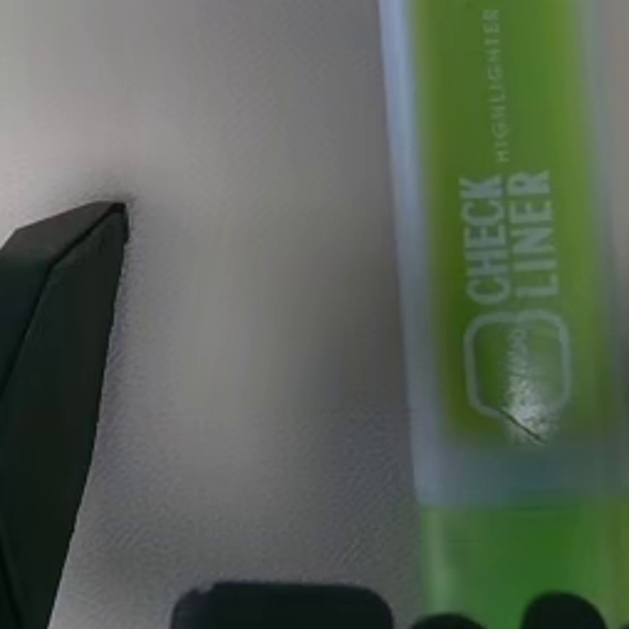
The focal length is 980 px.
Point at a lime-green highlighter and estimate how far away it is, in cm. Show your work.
Position in the image: (503, 209)
Endpoints: (399, 243), (599, 224)
Size in pixels = √((599 − 399)² + (243 − 224)²) = 201 px
Actual size ≈ 2.2 cm
Distance = focal length × actual size ÷ size in pixels = 980 × 2.2 ÷ 201 = 10.7 cm
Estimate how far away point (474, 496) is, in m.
0.106
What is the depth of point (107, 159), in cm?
12.3
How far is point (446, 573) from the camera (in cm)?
10.7
